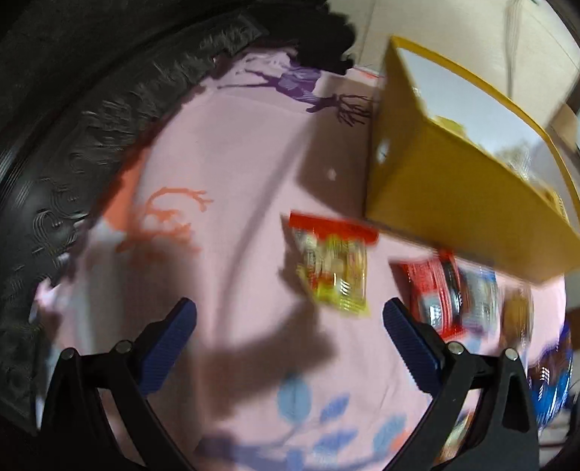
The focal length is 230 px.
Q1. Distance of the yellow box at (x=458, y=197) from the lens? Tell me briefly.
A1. 12.4 cm.

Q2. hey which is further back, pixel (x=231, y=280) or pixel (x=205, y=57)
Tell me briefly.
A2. I think pixel (x=205, y=57).

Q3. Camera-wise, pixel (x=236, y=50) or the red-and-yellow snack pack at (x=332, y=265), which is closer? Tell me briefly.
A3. The red-and-yellow snack pack at (x=332, y=265) is nearer.

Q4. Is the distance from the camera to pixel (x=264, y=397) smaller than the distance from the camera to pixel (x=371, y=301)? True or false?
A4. true

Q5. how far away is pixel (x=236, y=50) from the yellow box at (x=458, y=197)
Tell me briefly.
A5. Approximately 31.8 cm.

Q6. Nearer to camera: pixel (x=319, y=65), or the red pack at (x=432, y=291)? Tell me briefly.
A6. It's the red pack at (x=432, y=291).

